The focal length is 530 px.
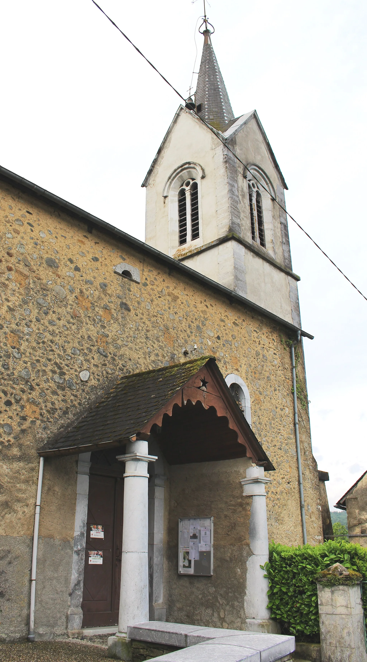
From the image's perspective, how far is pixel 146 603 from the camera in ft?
17.2

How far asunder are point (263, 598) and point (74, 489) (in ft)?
8.55

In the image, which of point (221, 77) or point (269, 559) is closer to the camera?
point (269, 559)

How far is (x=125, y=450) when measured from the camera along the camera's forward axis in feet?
23.6

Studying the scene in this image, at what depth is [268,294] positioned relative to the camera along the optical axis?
48.8 ft

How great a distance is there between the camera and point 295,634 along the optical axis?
19.1 feet

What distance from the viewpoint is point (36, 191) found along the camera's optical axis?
7.15 metres

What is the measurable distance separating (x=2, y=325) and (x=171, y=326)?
3335 mm

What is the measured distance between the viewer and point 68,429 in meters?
6.69

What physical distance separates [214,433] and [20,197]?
4104mm

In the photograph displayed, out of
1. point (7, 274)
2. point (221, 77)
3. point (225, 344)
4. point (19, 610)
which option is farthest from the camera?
point (221, 77)

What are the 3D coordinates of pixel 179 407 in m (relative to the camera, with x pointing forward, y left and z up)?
(7.23, 0.06, -1.04)

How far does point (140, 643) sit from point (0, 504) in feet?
6.84

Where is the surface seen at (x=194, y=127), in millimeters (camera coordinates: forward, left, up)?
(16812, -345, 6479)

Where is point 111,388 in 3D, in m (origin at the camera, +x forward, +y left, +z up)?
(7.46, 1.02, -0.81)

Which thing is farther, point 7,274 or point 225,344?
point 225,344

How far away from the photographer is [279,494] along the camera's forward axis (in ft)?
34.3

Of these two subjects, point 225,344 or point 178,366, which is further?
point 225,344

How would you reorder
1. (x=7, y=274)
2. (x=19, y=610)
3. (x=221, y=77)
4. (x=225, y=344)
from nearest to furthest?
(x=19, y=610) → (x=7, y=274) → (x=225, y=344) → (x=221, y=77)

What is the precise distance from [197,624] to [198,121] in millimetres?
14410

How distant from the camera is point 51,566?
6090mm

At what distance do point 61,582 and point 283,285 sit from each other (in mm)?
11283

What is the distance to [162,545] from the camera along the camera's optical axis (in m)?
7.64
